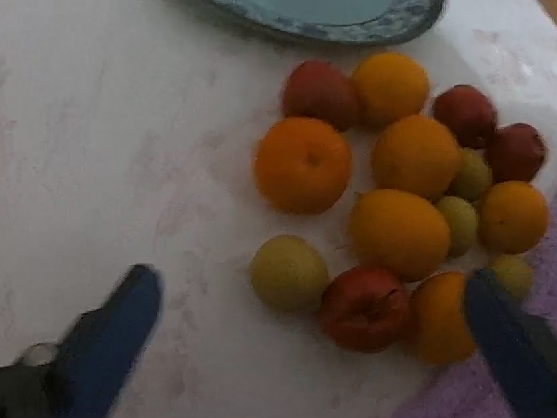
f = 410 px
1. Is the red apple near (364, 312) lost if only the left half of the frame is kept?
yes
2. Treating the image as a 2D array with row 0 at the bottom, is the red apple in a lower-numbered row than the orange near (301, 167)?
yes
